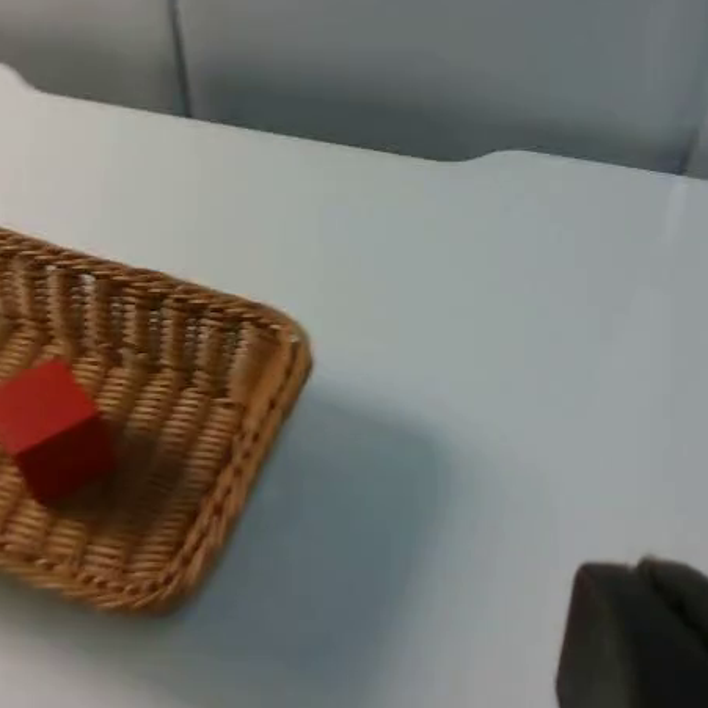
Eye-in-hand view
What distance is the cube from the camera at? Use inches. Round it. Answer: 20
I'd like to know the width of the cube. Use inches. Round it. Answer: 2
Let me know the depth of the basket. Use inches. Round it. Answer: 19
